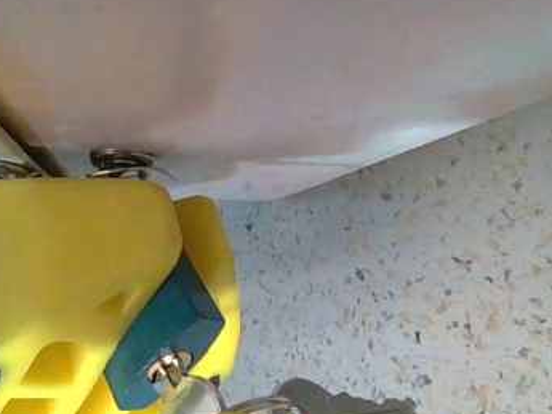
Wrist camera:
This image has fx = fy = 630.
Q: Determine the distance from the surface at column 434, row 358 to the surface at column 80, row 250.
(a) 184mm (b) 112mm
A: b
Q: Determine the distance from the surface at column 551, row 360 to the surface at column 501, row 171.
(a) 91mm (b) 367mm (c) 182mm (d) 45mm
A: d
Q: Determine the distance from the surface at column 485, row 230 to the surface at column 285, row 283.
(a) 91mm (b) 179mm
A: a
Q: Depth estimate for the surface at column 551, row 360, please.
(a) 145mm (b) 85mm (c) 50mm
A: a
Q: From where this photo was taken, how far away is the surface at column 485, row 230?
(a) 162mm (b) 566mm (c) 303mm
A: a
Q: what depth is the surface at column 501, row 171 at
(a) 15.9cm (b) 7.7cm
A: a
